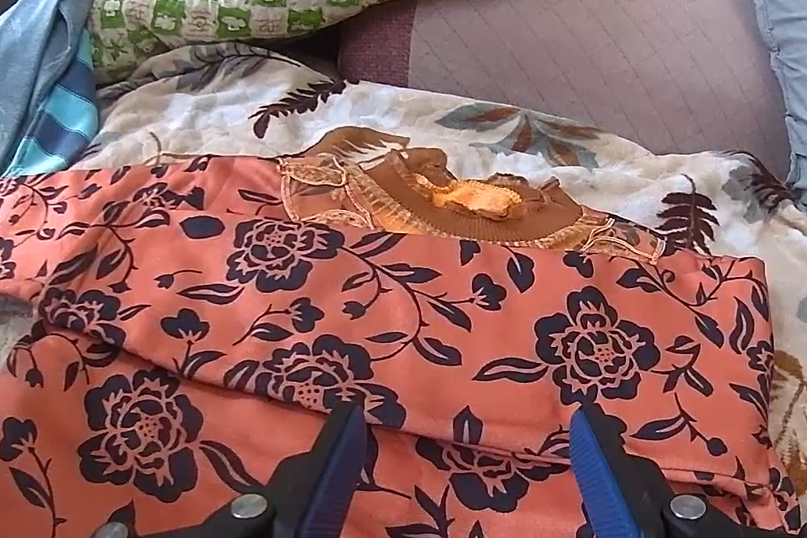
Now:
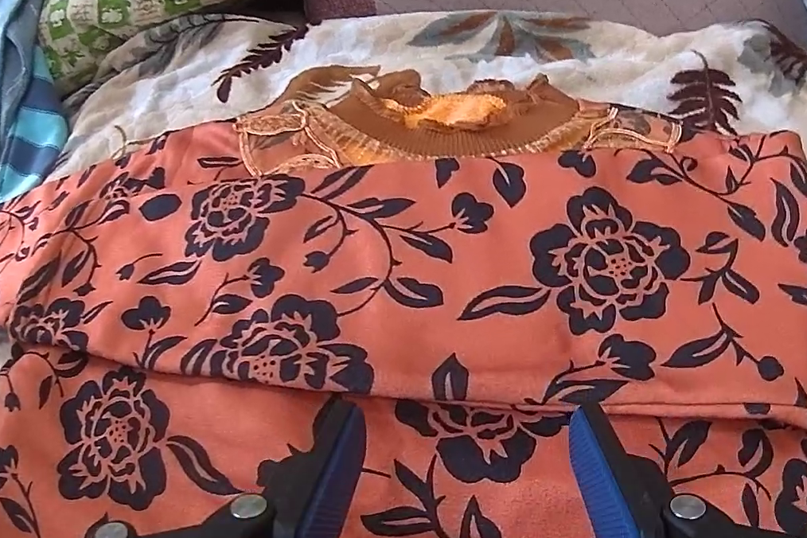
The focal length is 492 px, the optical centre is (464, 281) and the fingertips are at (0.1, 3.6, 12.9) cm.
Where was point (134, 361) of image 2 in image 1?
[172, 366]
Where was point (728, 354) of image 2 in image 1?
[684, 433]
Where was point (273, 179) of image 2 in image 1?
[315, 227]
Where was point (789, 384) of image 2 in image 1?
[731, 461]
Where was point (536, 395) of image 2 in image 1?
[533, 447]
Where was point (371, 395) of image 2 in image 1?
[400, 430]
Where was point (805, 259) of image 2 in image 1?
[753, 366]
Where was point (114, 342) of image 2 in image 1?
[152, 344]
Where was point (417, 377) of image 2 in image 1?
[439, 421]
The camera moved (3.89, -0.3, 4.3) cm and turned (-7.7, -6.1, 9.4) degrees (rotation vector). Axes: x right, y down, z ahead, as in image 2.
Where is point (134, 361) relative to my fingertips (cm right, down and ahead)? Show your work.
Same point in image 1: (172, 366)
Lens distortion: too large to triangulate
Depth by eye: about 19.3 cm
Right of the camera: about -15.7 cm
Down from the camera: about 3.8 cm
From the fingertips = (right, down, depth) - fingertips = (-15.7, 3.8, 19.3) - (0.1, 3.6, 12.9) = (-15.8, 0.2, 6.4) cm
Between the fingers? no
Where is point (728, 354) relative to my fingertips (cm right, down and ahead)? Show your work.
Same point in image 1: (684, 433)
Lens distortion: too large to triangulate
Depth by eye: about 18.2 cm
Right of the camera: about 11.0 cm
Down from the camera: about 3.0 cm
From the fingertips = (right, down, depth) - fingertips = (11.0, 3.0, 18.2) - (0.1, 3.6, 12.9) = (10.9, -0.6, 5.3) cm
Between the fingers? no
